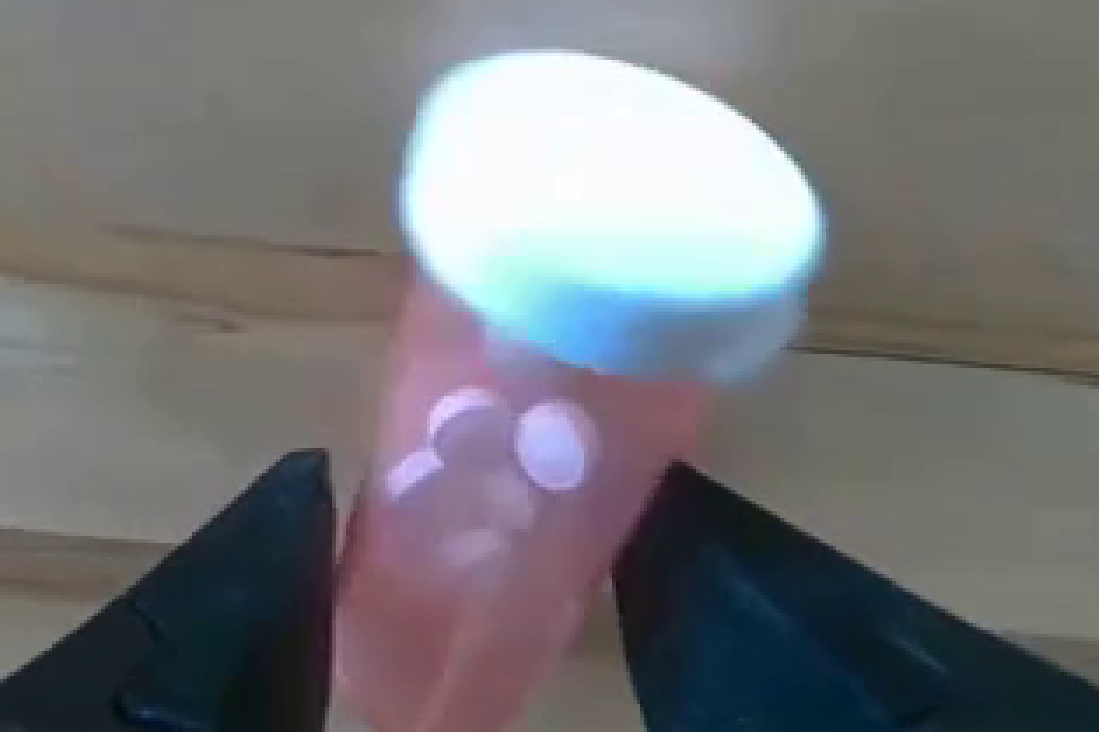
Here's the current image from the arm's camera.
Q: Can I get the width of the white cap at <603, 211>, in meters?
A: 0.022m
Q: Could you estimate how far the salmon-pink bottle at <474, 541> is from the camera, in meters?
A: 0.090m
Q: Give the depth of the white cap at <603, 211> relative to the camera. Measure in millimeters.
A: 79mm
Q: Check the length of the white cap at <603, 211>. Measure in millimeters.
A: 31mm
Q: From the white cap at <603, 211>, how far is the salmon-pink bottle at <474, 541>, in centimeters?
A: 2.8cm
